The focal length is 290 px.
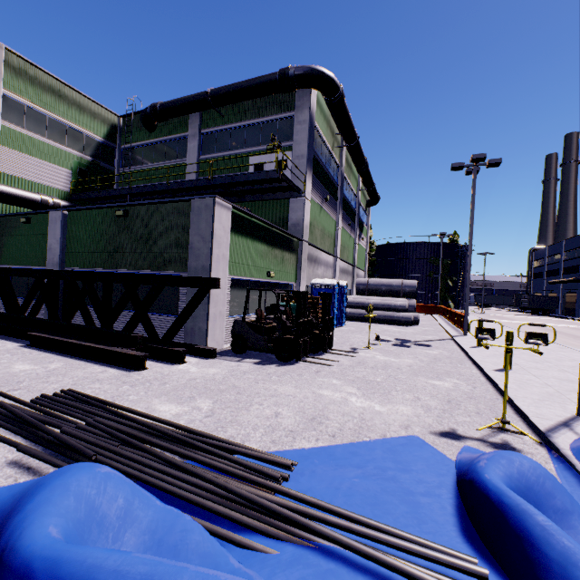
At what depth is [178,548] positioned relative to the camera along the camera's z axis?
7.42ft

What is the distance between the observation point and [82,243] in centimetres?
1220

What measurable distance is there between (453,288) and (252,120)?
48.9 m

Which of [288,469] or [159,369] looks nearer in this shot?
[288,469]

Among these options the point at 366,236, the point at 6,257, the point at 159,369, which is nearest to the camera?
the point at 159,369

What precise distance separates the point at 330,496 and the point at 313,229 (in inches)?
665

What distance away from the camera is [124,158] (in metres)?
22.0

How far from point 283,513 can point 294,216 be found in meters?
15.6

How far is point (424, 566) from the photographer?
2266 millimetres

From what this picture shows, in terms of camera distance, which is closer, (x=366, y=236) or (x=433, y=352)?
(x=433, y=352)

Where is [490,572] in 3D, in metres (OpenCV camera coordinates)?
(1.58, 2.22, 2.28)

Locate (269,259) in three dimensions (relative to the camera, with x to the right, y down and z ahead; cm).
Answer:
(-95, -141, 1352)

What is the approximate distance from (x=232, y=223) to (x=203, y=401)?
683cm

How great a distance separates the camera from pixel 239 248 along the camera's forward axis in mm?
11180

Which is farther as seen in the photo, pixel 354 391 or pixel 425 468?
pixel 354 391

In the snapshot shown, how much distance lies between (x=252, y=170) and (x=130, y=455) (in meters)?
17.6

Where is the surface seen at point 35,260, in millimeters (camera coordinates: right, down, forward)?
(-11861, -1374, 13531)

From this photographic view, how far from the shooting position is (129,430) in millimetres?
4047

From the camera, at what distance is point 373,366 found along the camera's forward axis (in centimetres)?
902

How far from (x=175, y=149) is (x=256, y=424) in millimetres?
21867

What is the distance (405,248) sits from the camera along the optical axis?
5447 centimetres

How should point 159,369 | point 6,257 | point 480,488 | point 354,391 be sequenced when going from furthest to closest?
point 6,257 > point 159,369 > point 354,391 > point 480,488

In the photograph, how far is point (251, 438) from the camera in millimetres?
4348
